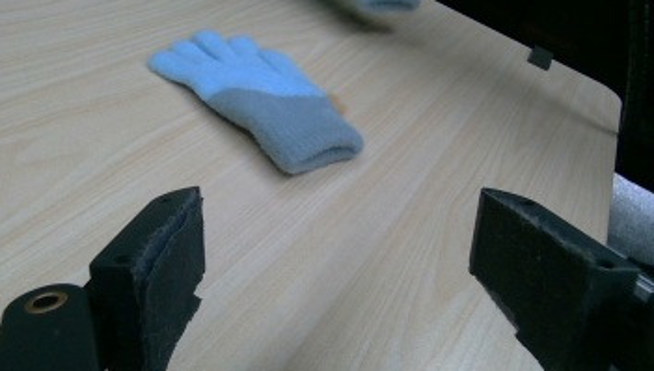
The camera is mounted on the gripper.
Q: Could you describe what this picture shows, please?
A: A light blue and grey knitted glove lies on a pale wood-grain table, with a similarly coloured item partly visible at the top edge and two black gripper jaws in the foreground.
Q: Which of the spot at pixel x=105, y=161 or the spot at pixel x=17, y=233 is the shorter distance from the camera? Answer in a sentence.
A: Comparing how far the spot at pixel x=105, y=161 and the spot at pixel x=17, y=233 are from the camera, the nearer is the spot at pixel x=17, y=233.
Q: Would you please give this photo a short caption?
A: Knitted glove before a robot gripper
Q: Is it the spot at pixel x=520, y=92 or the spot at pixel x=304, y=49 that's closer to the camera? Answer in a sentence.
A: For the spot at pixel x=520, y=92 versus the spot at pixel x=304, y=49, closer to the camera is the spot at pixel x=304, y=49.
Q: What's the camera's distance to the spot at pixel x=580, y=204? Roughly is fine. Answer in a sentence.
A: The estimated depth of the spot at pixel x=580, y=204 from the camera is 26 cm.
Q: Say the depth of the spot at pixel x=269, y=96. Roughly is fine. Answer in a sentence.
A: The spot at pixel x=269, y=96 lies at roughly 22 cm from the camera.
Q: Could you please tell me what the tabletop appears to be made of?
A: Light wood or wood-effect laminate
